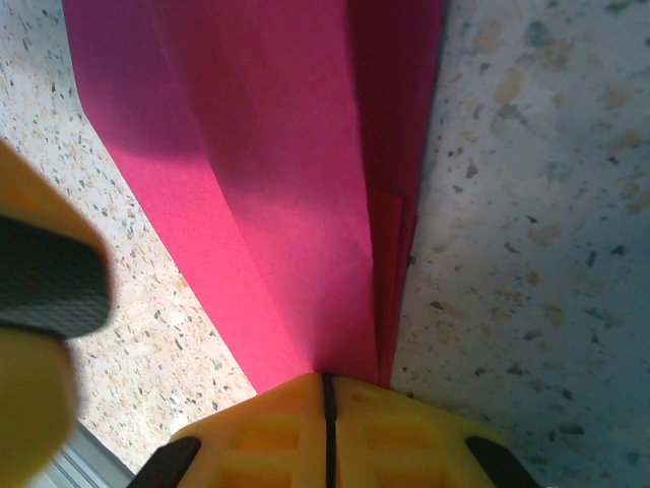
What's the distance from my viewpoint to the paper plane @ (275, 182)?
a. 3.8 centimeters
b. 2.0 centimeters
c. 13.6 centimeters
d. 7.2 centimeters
d. 7.2 centimeters
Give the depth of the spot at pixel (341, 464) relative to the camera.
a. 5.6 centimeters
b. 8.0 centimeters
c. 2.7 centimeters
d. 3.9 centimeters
a. 5.6 centimeters
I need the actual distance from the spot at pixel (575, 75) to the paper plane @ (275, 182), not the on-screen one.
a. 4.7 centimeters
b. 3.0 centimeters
a. 4.7 centimeters
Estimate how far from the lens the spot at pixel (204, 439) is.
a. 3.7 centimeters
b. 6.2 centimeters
b. 6.2 centimeters
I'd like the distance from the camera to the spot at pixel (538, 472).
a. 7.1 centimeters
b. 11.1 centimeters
a. 7.1 centimeters
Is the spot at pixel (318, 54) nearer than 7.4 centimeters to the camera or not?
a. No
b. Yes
b. Yes
